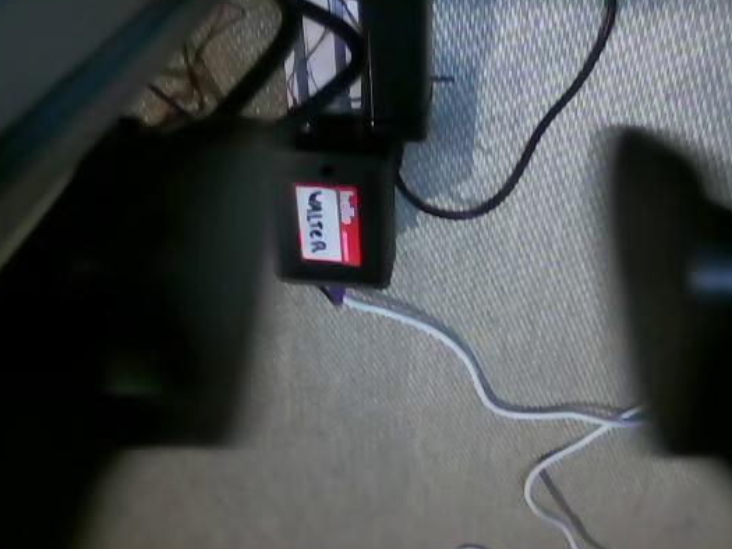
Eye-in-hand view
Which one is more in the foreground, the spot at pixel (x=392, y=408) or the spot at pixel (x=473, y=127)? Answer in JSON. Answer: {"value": "spot at pixel (x=473, y=127)"}
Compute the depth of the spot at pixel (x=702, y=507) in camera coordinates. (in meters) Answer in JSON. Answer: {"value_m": 0.882}
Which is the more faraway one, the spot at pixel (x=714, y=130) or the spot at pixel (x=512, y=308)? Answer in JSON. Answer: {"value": "spot at pixel (x=512, y=308)"}
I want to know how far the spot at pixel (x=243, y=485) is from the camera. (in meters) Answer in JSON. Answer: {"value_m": 0.964}
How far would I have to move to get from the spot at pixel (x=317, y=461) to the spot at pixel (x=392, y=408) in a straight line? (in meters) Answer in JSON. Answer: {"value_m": 0.134}
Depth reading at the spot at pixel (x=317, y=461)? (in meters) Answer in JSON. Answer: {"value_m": 0.919}
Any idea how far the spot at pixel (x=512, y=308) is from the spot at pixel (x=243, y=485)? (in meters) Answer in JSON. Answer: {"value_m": 0.433}
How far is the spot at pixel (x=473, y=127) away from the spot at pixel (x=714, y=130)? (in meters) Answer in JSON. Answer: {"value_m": 0.193}
